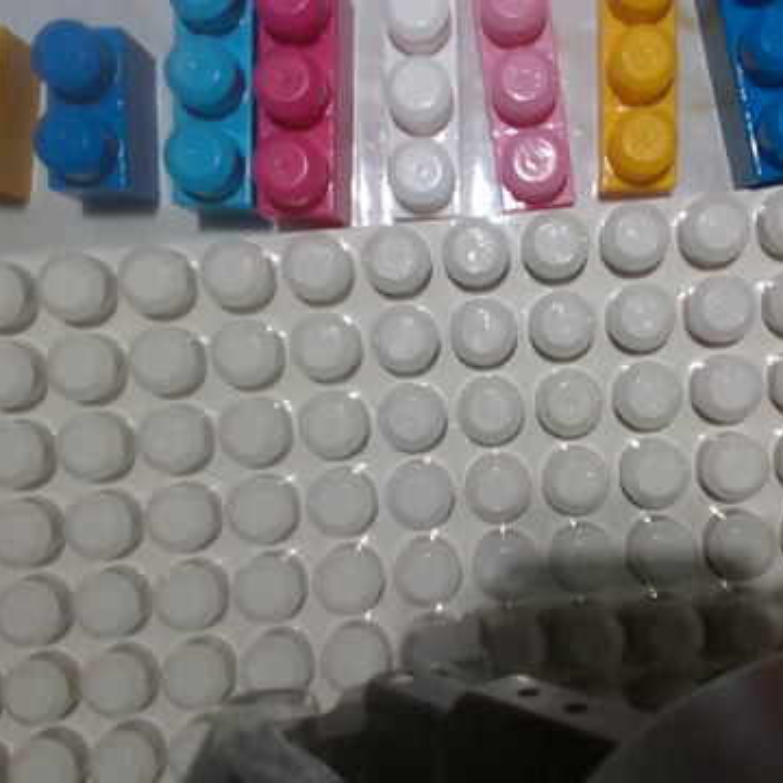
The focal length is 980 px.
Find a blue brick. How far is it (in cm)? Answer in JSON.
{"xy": [98, 127], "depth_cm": 37.6}
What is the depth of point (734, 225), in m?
0.386
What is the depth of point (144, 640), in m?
0.403
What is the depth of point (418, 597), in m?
0.393
